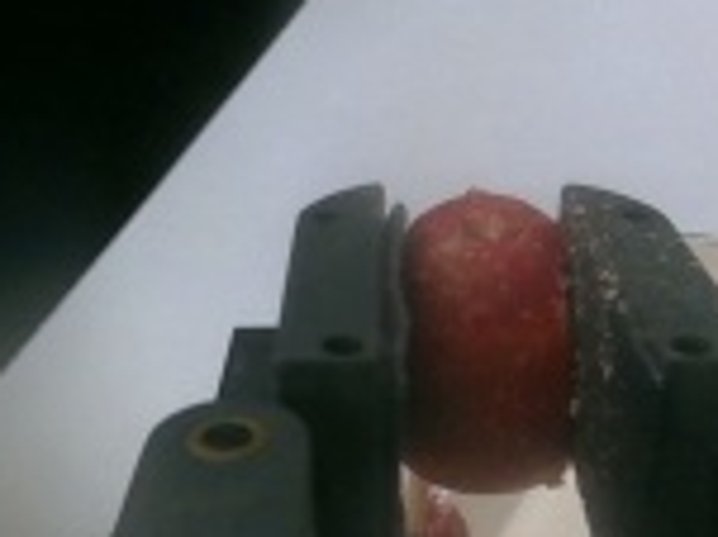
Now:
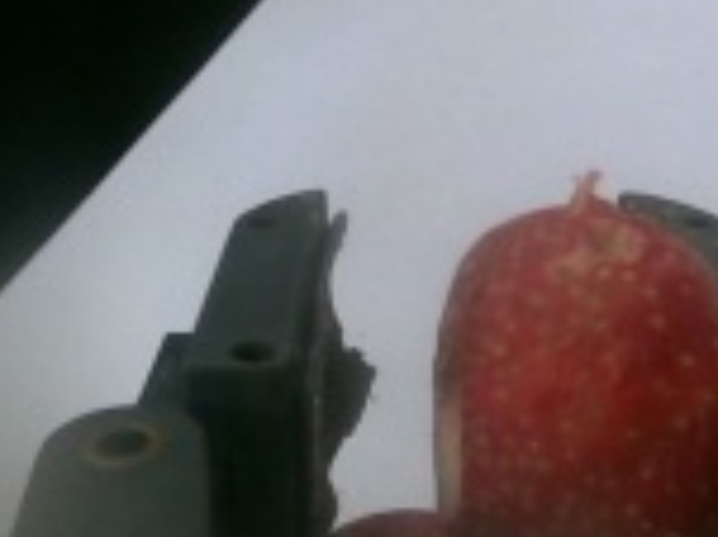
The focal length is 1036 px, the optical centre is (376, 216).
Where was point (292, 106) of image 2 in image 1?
[326, 115]
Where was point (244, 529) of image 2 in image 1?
on the gripper
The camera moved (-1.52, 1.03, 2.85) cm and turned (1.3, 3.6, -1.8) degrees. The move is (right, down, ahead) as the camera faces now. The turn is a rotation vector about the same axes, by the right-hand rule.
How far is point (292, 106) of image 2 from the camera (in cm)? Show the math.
Same point in image 1: (326, 115)
Lens distortion: small
Corrected for the turn = (326, 115) rotated by (-1.3, -3.6, 1.8) degrees = (263, 136)
Disparity in y = 136 - 106 = 30 px
Pixels from centre = 136 - 216 = -80 px
Depth = (focal length * move down - pixels from centre * move ahead) / disparity = (1036 * 1.03 - (-80) * 2.85) / 30 = (1067.08 - (-228)) / 30 = 1295.08 / 30 = 43.2 cm
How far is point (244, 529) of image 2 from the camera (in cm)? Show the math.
Same point in image 1: it moves with the camera, so can't triangulate
Depth: about 8.1 cm
